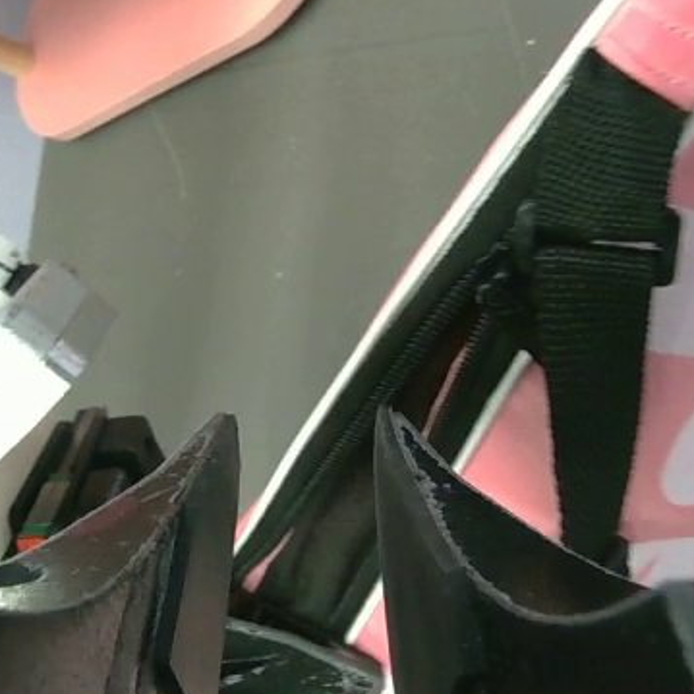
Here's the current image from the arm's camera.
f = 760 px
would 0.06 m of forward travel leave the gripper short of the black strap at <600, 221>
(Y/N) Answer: N
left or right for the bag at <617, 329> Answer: Right
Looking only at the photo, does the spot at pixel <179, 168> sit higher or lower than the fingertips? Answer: Higher
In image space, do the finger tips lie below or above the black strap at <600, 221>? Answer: Below
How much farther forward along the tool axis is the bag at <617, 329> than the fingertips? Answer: Roughly 0.013 m
